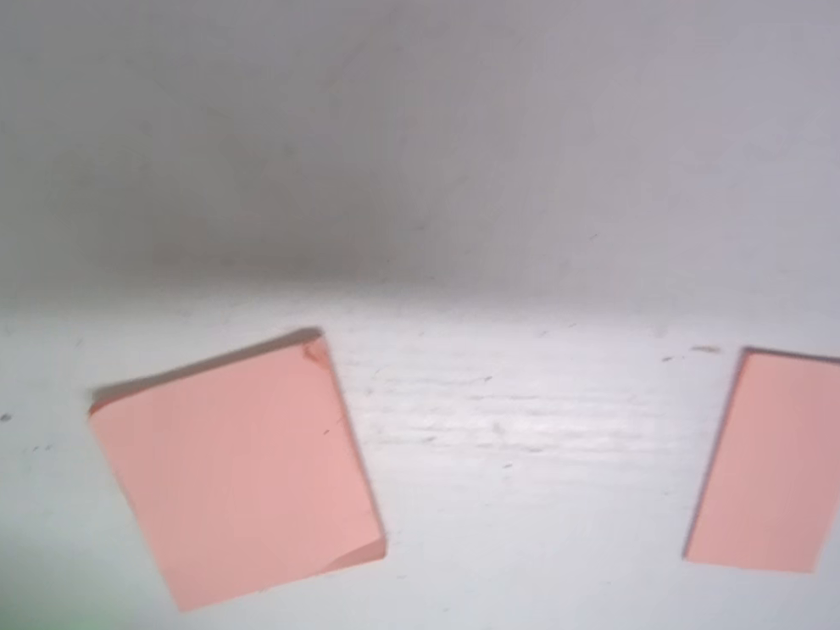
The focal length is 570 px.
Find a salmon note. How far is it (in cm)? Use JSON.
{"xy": [805, 404], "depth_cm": 19.9}
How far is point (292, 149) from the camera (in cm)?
16.7
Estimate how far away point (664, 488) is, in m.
0.20
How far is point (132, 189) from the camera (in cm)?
16.8
